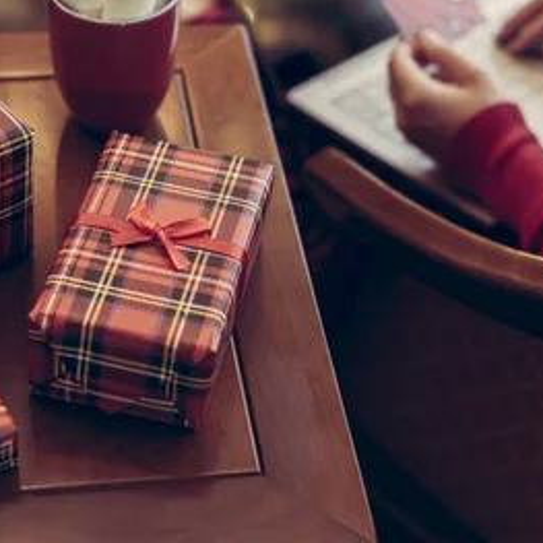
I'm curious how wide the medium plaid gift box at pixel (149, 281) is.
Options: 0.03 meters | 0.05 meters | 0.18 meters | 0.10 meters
0.10 meters
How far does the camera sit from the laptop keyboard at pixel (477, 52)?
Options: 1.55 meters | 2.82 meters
1.55 meters
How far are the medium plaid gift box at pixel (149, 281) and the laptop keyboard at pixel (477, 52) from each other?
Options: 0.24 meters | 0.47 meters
0.47 meters
